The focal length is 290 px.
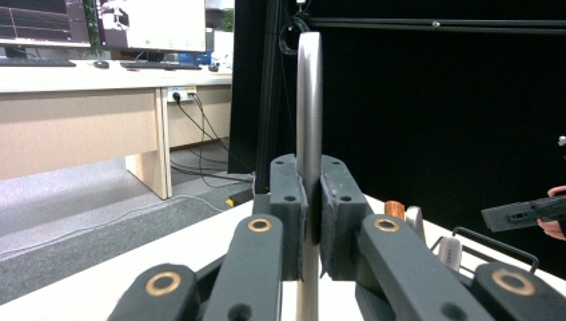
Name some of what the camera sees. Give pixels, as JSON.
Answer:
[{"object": "knife", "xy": [307, 121]}]

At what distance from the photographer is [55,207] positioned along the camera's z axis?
159.9 cm

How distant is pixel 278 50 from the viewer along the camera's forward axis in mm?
1458

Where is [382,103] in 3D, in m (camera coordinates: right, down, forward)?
(0.443, -0.248, 1.258)

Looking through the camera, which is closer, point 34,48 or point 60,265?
point 60,265

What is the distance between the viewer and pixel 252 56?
1.488 metres

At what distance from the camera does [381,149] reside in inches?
51.47

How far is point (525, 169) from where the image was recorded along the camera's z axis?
0.980 meters

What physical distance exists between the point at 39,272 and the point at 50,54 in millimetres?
1165

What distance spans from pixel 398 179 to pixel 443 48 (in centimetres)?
55.4

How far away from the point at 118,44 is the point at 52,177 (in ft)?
3.325

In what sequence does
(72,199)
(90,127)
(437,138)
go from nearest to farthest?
(437,138)
(90,127)
(72,199)

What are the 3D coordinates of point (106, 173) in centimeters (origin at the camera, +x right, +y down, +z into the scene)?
(-124.1, 8.9, 203.6)

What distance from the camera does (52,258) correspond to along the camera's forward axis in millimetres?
1245

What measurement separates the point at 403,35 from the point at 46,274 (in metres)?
1.733

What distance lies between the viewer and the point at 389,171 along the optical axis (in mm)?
1307

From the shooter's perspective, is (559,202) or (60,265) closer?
(559,202)

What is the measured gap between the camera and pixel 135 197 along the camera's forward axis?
1775mm
